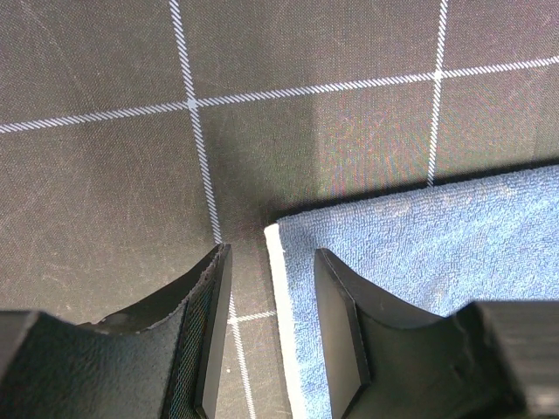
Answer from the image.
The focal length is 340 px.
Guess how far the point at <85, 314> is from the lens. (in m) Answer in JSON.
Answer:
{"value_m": 0.162}
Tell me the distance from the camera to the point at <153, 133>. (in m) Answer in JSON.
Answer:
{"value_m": 0.136}
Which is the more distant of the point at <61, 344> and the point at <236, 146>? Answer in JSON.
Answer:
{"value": "point at <236, 146>"}
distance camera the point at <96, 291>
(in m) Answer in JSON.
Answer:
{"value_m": 0.158}
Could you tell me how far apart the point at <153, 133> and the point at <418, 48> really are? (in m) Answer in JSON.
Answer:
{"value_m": 0.114}
